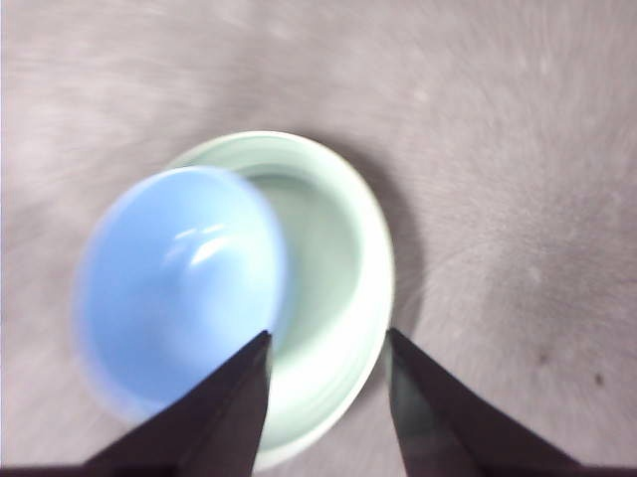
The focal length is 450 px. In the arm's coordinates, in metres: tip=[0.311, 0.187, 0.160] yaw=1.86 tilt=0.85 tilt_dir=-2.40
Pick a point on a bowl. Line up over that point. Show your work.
Bowl: pixel (170, 287)
Going straight down, the gripper lands at: (438, 378)
Offset right in the picture ≈ -0.164 m
Offset up in the picture ≈ 0.057 m
Picture right, in the arm's axes = (cos(yaw), sin(yaw)) = (cos(1.86), sin(1.86)) = (-0.285, 0.958)
Picture up, in the arm's axes = (-sin(yaw), cos(yaw)) = (-0.958, -0.285)
Move = offset right · picture right + offset up · picture up = -0.164 · (-0.285, 0.958) + 0.057 · (-0.958, -0.285) = (-0.008, -0.173) m
New position = tip + move = (0.311, 0.187) + (-0.008, -0.173) = (0.303, 0.014) m
Length of the move = √((-0.008)² + (-0.173)²) = 0.173 m
Lined up to begin with (within 0.02 m)? 0.173 ≥ 0.02, so no
